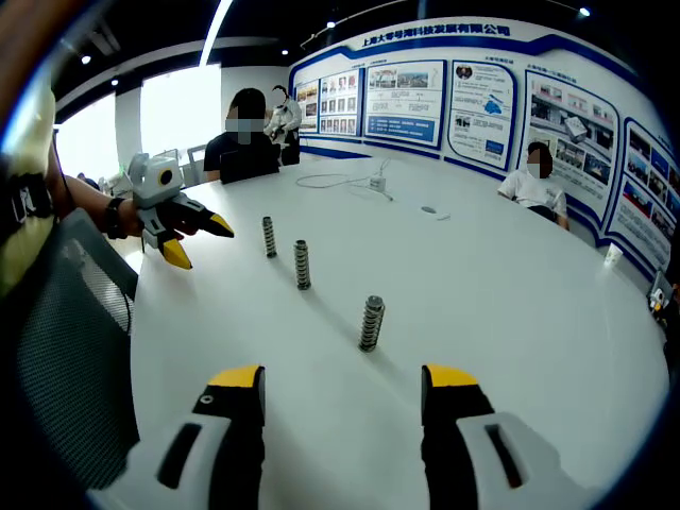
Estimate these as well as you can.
Is the spot at x=190, y=124 or the spot at x=457, y=227 the nearer one?

the spot at x=457, y=227

For this photo, is the spot at x=383, y=97 or the spot at x=211, y=109 closer to the camera?

the spot at x=383, y=97

What's the 3D distance the spot at x=457, y=227 to the spot at x=507, y=247 in feet?

0.4 ft

From this vantage point, how far off is the spot at x=507, y=247 in feet?

1.2 ft

what is distance of the spot at x=407, y=74 to the camera
Measure in feet.

5.9 ft

